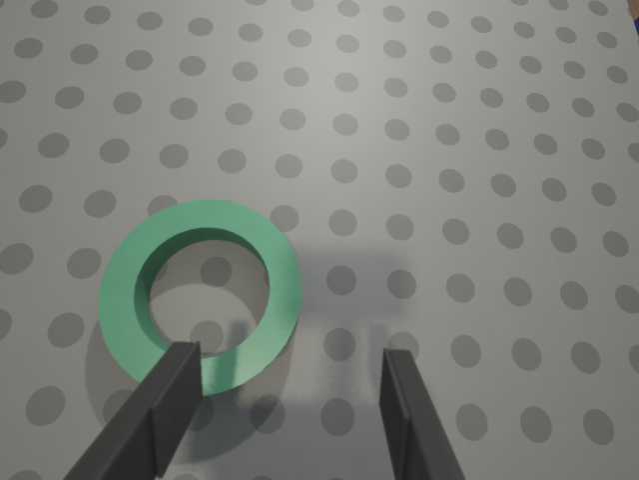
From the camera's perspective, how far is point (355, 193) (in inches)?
10.21

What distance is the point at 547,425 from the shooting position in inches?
8.66

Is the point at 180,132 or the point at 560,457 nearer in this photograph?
the point at 560,457

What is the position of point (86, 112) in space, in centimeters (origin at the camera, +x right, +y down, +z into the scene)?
(-17.1, -9.3, 26.0)

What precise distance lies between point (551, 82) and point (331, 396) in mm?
320

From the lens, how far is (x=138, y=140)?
0.257 m

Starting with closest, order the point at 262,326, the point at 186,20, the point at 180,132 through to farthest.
1. the point at 262,326
2. the point at 180,132
3. the point at 186,20

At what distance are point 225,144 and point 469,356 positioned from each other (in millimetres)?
224

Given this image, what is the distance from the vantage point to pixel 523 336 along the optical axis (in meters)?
0.237

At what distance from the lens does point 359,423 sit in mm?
211

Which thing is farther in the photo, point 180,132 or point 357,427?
point 180,132

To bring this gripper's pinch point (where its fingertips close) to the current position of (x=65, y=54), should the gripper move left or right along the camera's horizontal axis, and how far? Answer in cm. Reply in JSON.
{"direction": "left", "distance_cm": 18.6}

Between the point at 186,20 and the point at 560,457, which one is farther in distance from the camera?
the point at 186,20

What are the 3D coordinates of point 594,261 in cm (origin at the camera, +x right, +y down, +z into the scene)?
(20.1, 1.6, 25.9)

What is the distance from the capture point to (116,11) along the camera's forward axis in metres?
0.293

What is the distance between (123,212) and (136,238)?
0.042 m

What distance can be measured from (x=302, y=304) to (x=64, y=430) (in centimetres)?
14.8

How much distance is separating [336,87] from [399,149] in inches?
2.89

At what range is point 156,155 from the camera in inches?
10.01

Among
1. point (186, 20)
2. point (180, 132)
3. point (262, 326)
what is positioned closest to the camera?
point (262, 326)

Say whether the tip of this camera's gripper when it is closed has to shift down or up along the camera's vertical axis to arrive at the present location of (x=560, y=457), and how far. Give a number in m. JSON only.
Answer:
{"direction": "down", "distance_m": 0.082}

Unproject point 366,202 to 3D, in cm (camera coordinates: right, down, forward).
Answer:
(3.4, -2.7, 25.8)

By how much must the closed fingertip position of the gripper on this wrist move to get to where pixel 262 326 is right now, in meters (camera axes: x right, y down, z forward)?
(-0.022, -0.001, 0.067)

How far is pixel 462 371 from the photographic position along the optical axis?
0.741 feet

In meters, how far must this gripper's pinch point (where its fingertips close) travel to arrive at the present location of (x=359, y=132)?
0.201

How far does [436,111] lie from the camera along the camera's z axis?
0.952ft

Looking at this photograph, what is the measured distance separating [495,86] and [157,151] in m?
0.281
